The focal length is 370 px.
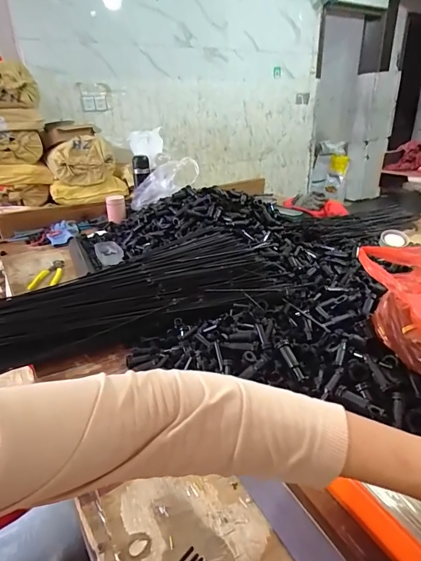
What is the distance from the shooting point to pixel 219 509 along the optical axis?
0.400 meters

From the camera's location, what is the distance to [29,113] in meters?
2.129

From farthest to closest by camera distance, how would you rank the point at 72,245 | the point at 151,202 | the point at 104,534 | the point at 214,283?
the point at 151,202
the point at 72,245
the point at 214,283
the point at 104,534

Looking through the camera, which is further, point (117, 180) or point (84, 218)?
point (117, 180)

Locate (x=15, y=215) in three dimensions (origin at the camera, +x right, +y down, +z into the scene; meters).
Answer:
(-0.640, -0.213, 1.219)

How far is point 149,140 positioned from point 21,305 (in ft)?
5.576

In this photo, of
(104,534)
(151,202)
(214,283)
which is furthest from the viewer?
(151,202)

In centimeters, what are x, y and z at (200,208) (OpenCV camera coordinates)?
(-2.9, -20.2, 103.8)

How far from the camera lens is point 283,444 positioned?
11.15 inches

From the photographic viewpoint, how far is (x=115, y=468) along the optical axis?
27.4cm

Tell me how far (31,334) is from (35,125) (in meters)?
1.947

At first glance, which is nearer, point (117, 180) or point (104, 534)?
point (104, 534)

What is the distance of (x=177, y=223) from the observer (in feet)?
3.315

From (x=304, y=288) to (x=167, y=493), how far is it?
0.424 m

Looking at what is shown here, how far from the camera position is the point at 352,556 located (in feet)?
1.172

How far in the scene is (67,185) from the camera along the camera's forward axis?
212.9 cm

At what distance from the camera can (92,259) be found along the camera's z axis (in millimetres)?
1050

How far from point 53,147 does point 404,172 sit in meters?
2.027

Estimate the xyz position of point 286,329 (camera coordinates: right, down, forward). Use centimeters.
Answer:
(12.8, 8.2, 62.3)

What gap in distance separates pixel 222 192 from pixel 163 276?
18.15 inches

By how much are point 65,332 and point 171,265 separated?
0.749ft

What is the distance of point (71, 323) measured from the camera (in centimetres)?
62.6
